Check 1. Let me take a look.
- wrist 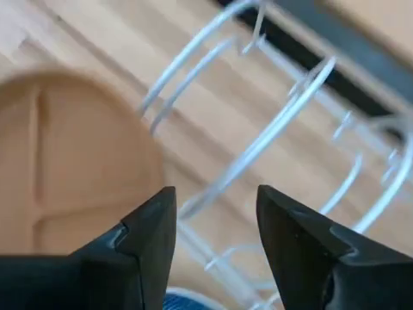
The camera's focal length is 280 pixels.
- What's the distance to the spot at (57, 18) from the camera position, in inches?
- 14.2 inches
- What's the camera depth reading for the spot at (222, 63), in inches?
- 14.2 inches
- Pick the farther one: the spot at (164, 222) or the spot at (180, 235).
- The spot at (180, 235)
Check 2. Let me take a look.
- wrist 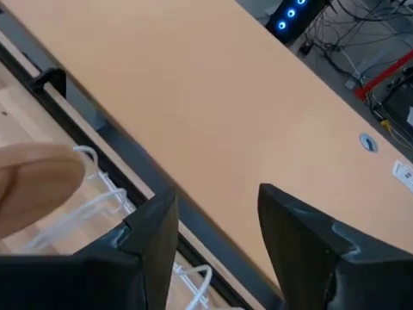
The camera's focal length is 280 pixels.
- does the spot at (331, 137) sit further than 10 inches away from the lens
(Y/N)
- Y
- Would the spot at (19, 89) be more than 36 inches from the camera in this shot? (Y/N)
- N
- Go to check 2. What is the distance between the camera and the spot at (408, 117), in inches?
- 91.3 inches
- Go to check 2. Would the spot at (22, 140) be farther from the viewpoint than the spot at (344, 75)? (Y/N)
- N
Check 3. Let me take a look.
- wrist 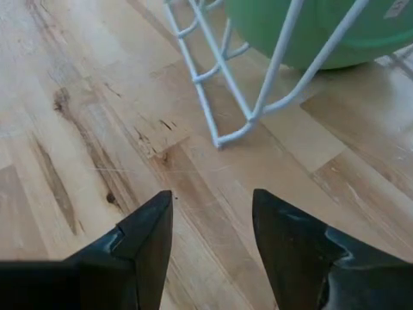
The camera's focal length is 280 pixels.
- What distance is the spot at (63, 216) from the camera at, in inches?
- 7.5 inches
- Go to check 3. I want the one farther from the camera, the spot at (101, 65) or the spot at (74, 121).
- The spot at (101, 65)
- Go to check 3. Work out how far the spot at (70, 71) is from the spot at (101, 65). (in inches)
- 1.2 inches
